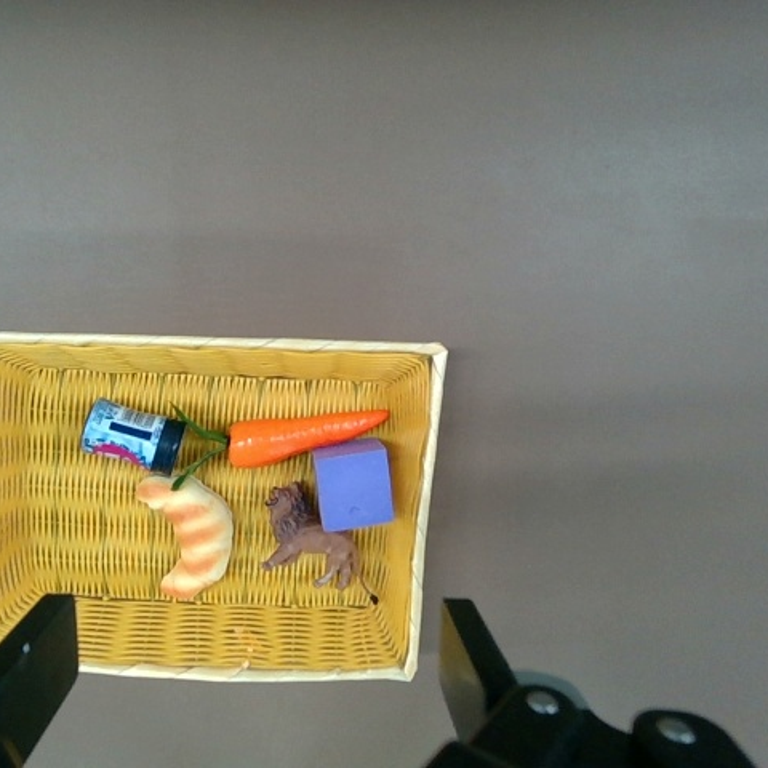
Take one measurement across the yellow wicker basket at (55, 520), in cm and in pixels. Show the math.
True span ≈ 28.8 cm
Opposite edges: (191, 677), (199, 338)
Span in pixels = √((199 − 191)² + (677 − 338)²) = 339 px
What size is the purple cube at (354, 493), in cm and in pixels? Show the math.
True span ≈ 7.0 cm
Opposite edges: (347, 442), (359, 526)
Span in pixels = √((359 − 347)² + (526 − 442)²) = 85 px
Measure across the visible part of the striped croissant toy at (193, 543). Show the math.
True span ≈ 9.4 cm
Opposite edges: (179, 488), (205, 588)
Span in pixels = √((205 − 179)² + (588 − 488)²) = 103 px
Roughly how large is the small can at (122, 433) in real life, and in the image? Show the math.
True span ≈ 7.8 cm
Opposite edges: (85, 422), (177, 449)
Span in pixels = √((177 − 85)² + (449 − 422)²) = 96 px
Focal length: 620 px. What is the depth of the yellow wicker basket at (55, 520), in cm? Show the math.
Distance from the camera = focal length × true span ÷ span in pixels = 620 × 28.8 ÷ 339 = 52.7 cm
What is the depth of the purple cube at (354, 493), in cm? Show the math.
Distance from the camera = focal length × true span ÷ span in pixels = 620 × 7.0 ÷ 85 = 51.1 cm
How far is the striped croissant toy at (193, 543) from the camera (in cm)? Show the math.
Distance from the camera = focal length × true span ÷ span in pixels = 620 × 9.4 ÷ 103 = 56.6 cm
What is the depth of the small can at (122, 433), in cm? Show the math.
Distance from the camera = focal length × true span ÷ span in pixels = 620 × 7.8 ÷ 96 = 50.4 cm
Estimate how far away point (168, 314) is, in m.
0.546
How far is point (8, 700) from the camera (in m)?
0.115
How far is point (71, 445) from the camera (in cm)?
55.8
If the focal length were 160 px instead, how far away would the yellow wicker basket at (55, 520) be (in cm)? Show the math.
Distance from the camera = focal length × true span ÷ span in pixels = 160 × 28.8 ÷ 339 = 13.6 cm
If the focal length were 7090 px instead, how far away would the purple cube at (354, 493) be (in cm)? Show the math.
Distance from the camera = focal length × true span ÷ span in pixels = 7090 × 7.0 ÷ 85 = 583.9 cm
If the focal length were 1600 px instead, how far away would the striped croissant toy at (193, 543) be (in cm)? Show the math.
Distance from the camera = focal length × true span ÷ span in pixels = 1600 × 9.4 ÷ 103 = 146.0 cm
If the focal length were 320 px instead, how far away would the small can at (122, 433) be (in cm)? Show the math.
Distance from the camera = focal length × true span ÷ span in pixels = 320 × 7.8 ÷ 96 = 26.0 cm
